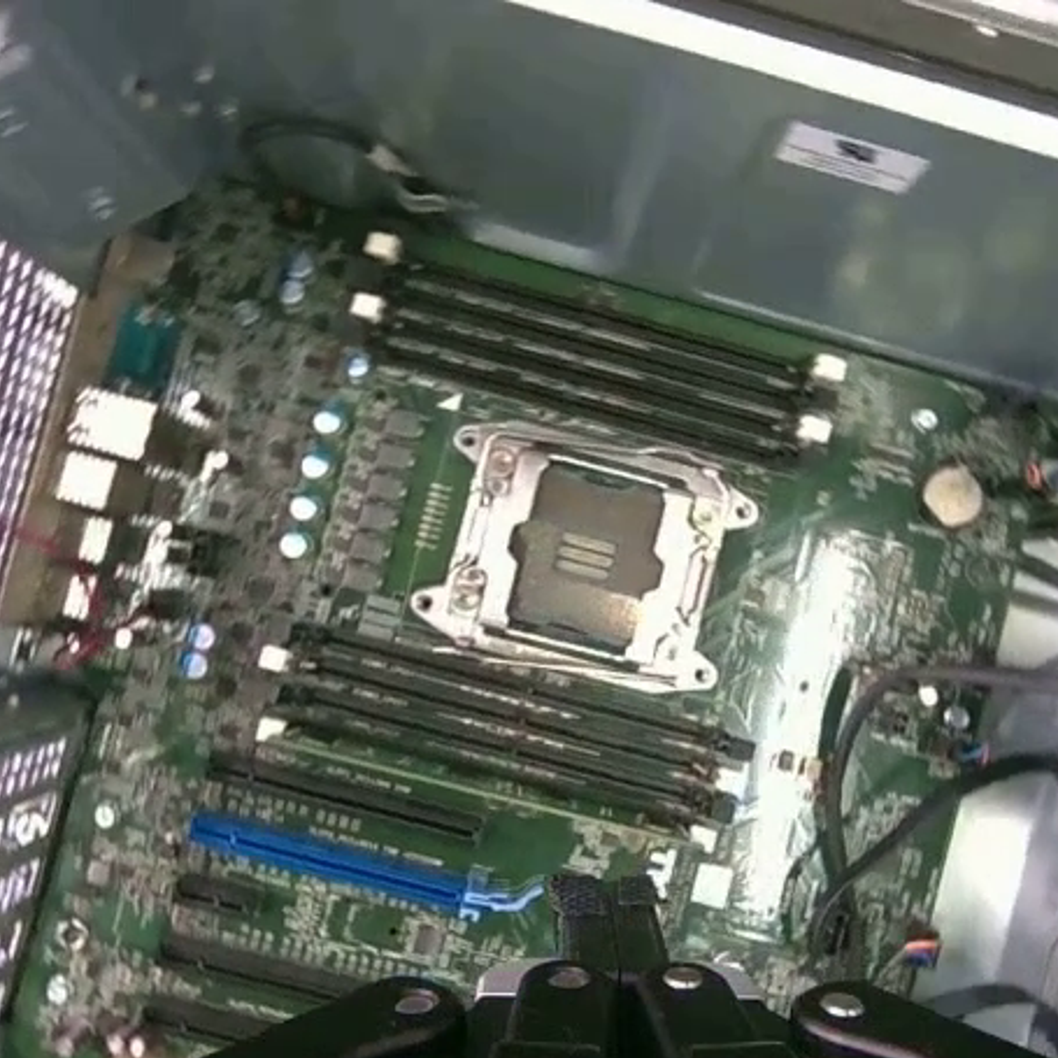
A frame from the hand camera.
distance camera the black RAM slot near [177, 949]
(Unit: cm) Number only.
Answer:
29.5
